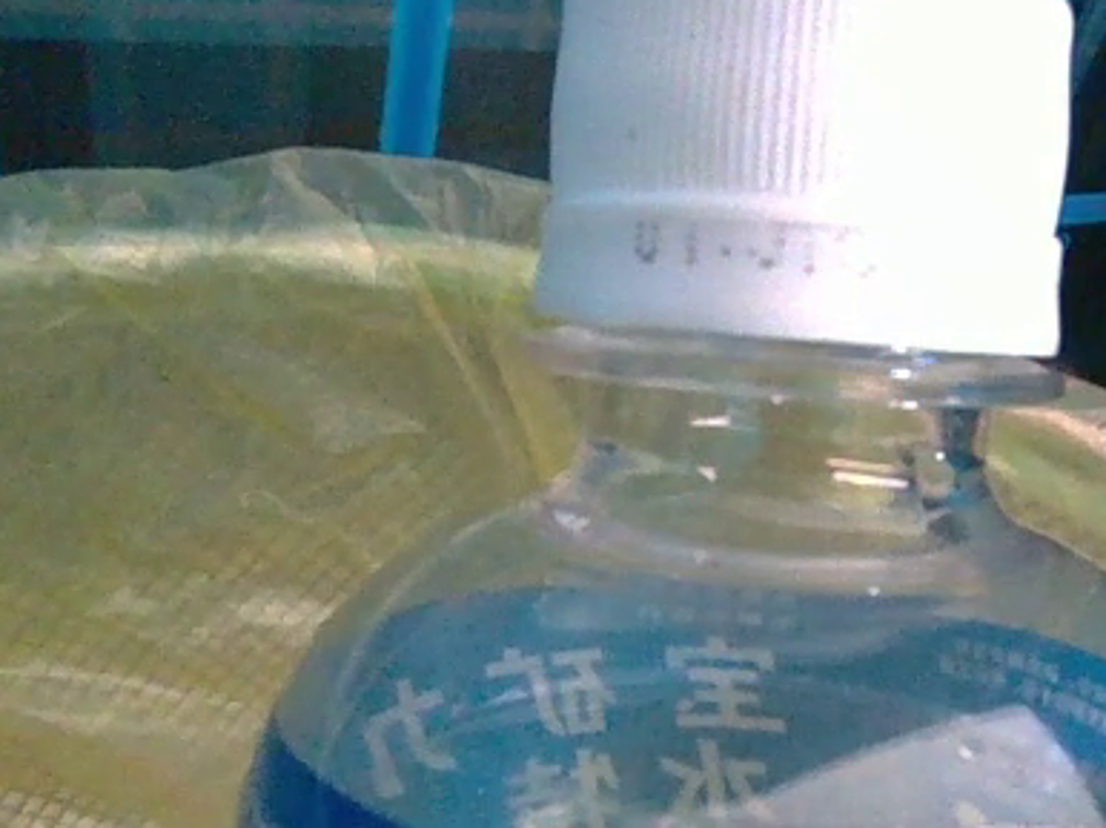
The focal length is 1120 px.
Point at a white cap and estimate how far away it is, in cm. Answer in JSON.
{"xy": [812, 113], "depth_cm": 7.3}
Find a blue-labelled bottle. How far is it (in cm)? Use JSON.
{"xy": [749, 797], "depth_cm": 6.0}
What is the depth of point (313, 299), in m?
0.14
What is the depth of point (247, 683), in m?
0.16
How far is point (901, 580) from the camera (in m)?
0.07
